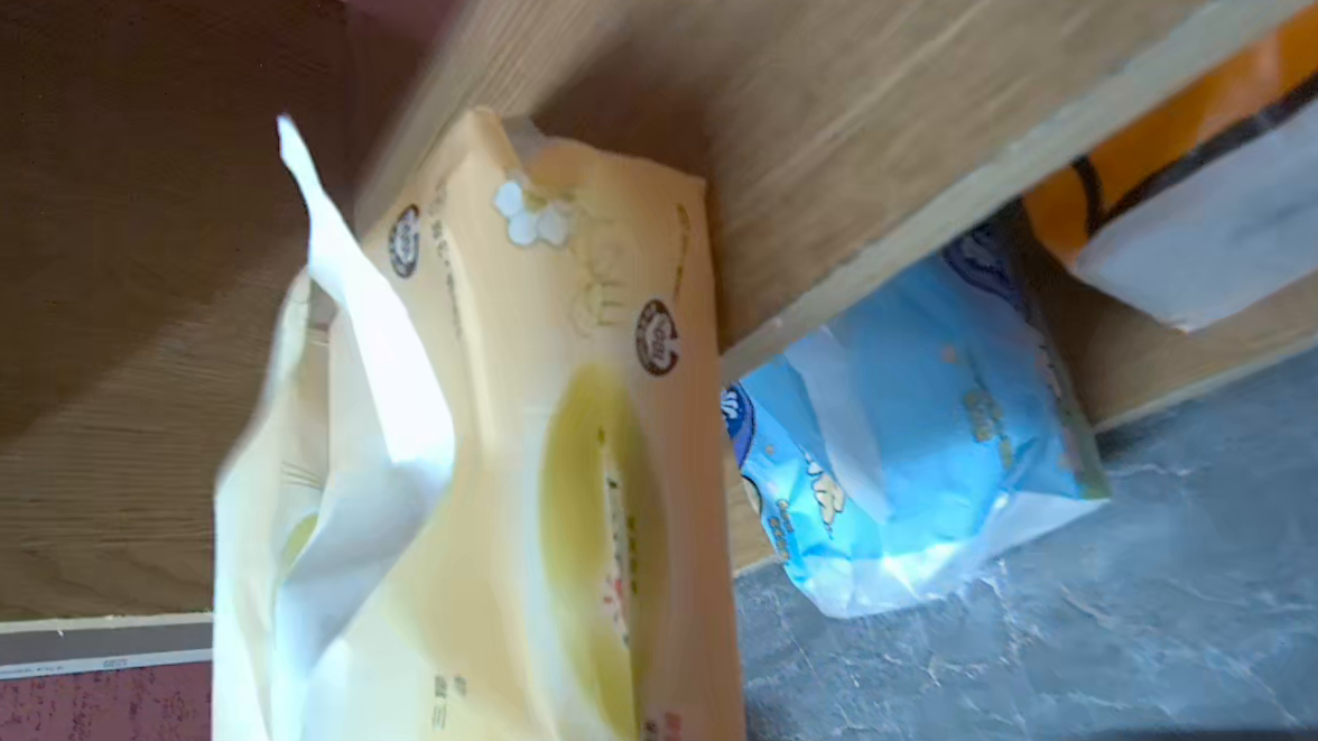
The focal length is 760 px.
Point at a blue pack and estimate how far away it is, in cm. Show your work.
Location: (911, 437)
Edges: (764, 527), (1055, 355)
Apparent size = √((1055 − 764)² + (527 − 355)²) = 338 px
Actual size ≈ 10.6 cm
Distance from the camera = focal length × actual size / apparent size = 760 × 10.6 / 338 = 23.8 cm
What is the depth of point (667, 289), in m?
0.116
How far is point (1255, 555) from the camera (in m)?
0.206
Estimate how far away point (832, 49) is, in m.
0.118
